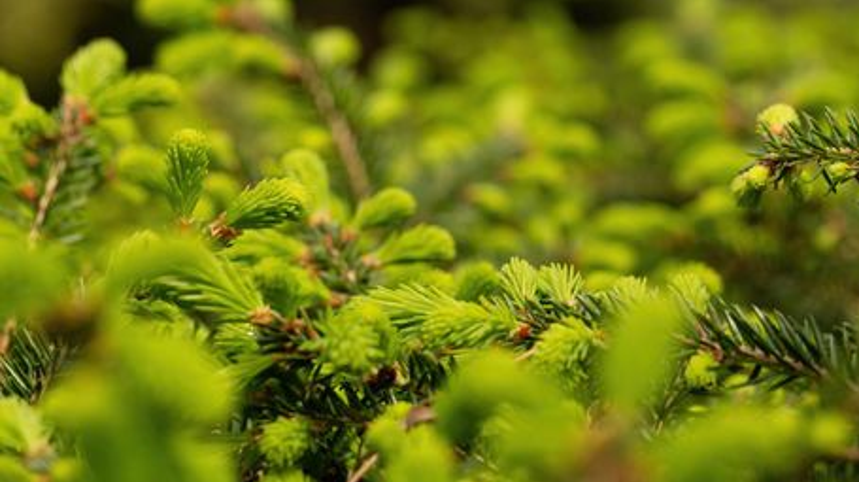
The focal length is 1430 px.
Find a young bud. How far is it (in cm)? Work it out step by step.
Location: (136, 93)
Edge pixels: (95, 103), (178, 86)
Size in pixels = √((178 - 95)² + (103 - 86)²) = 85 px
Physical size ≈ 2.9 cm
Depth = focal length × physical size / size in pixels = 1430 × 2.9 / 85 = 48.8 cm
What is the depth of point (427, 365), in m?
0.405
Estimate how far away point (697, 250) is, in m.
0.582
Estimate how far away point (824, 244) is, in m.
0.561
